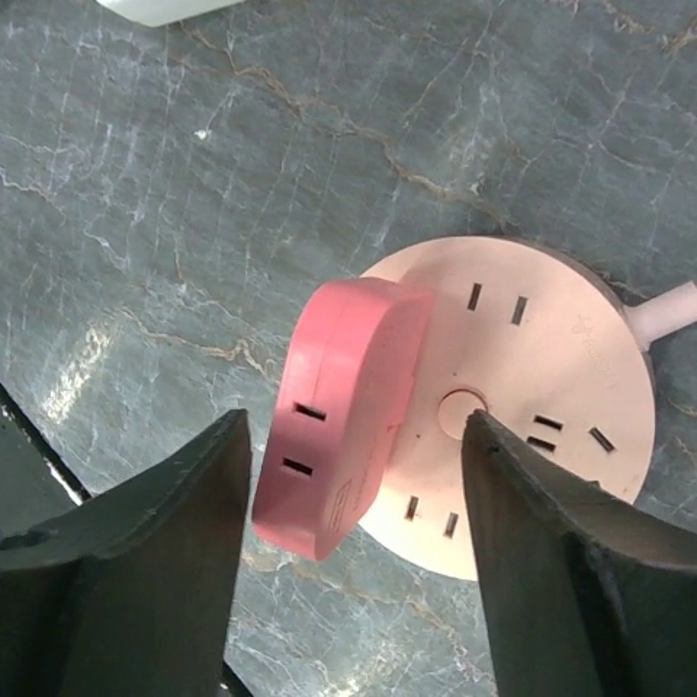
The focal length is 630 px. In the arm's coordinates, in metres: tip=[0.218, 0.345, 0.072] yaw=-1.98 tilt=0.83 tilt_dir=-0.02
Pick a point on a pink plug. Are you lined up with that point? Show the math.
Pink plug: at (355, 347)
Spot straight below the gripper: (356, 421)
Offset right in the picture: about 0.007 m
Offset up in the picture: about 0.019 m
Picture right, in the arm's axes = (cos(yaw), sin(yaw)) = (cos(-1.98), sin(-1.98)) = (-0.398, -0.917)
Picture up, in the arm's axes = (-sin(yaw), cos(yaw)) = (0.917, -0.398)
Move = offset right * picture right + offset up * picture up = 0.007 * (-0.398, -0.917) + 0.019 * (0.917, -0.398) = (0.015, -0.014) m
Target = tip + move = (0.218, 0.345) + (0.015, -0.014) = (0.233, 0.331) m
Distance to move = sqrt(0.015^2 + (-0.014)^2) = 0.021 m
Lined up (within 0.02 m)? 0.021 >= 0.02, so no
